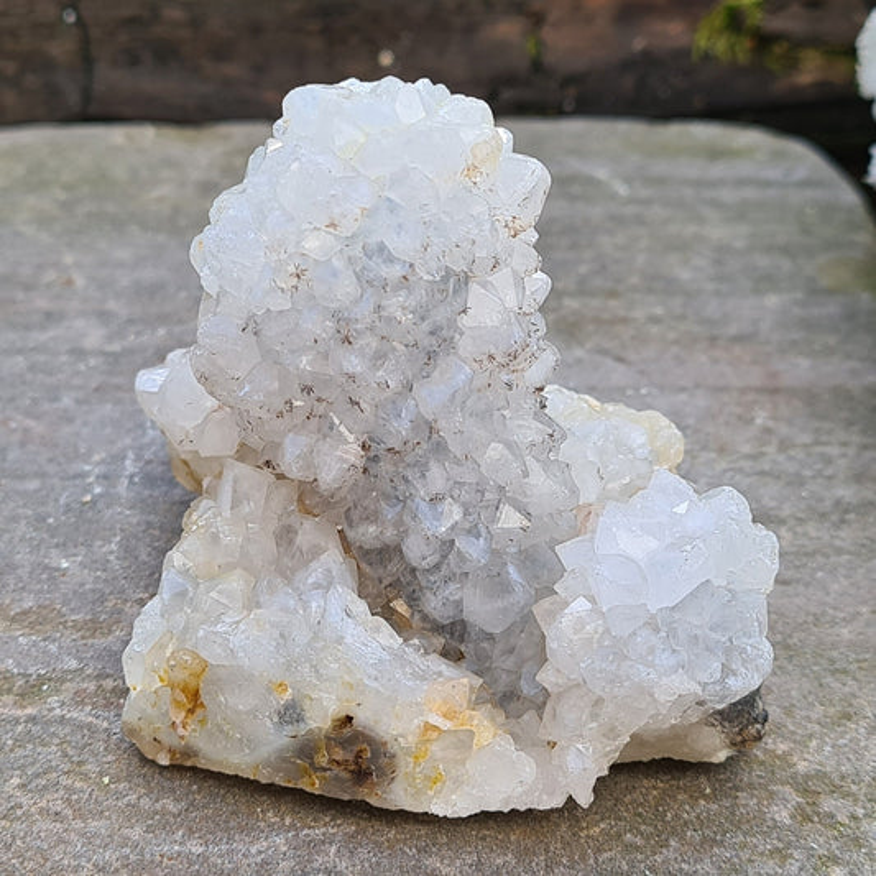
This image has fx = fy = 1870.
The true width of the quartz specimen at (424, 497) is 0.081 m.
